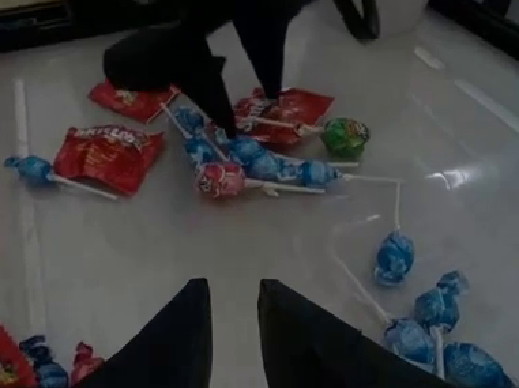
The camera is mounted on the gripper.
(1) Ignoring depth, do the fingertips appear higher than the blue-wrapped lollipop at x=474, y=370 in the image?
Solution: Yep.
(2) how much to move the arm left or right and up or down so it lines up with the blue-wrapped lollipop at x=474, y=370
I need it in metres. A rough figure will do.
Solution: 0.12 to the right / 0.08 down
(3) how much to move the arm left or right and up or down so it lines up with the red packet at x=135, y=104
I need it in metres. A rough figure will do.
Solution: 0.06 to the left / 0.02 up
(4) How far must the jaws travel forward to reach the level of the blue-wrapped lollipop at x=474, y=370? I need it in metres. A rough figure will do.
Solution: 0.07
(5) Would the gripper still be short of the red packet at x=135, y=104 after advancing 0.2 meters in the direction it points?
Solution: Yep.
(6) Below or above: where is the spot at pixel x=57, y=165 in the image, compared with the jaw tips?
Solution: Above.
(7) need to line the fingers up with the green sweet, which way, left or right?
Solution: right
